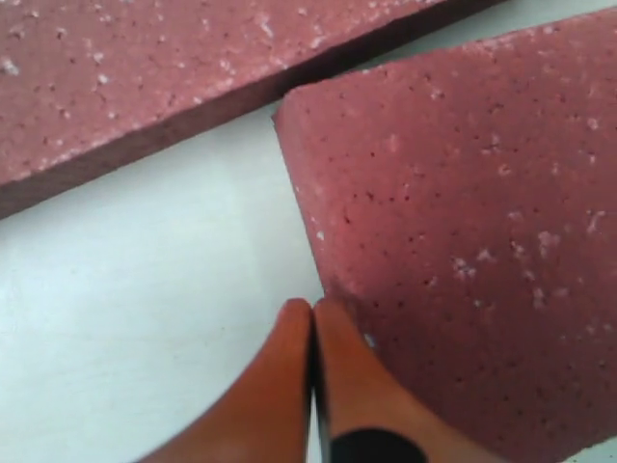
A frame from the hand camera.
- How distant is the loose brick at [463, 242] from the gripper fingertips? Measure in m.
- approximately 0.044 m
